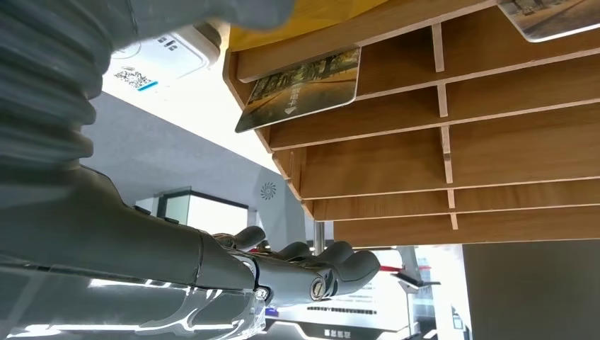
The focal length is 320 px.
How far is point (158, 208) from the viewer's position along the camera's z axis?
211.5 centimetres

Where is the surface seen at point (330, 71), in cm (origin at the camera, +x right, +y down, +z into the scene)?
(1.2, -3.9, 12.8)

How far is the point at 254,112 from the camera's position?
0.439 ft

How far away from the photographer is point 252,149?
0.39 metres

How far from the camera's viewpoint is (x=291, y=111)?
122 millimetres

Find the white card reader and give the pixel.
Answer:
(166, 59)

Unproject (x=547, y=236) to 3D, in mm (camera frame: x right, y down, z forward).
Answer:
(155, 42, 196)

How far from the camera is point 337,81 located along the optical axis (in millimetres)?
122

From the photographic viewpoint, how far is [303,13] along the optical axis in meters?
0.14

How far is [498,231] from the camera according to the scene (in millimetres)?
208

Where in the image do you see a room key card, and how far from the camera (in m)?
[300, 88], 0.130 m

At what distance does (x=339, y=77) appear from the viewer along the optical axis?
0.12 m
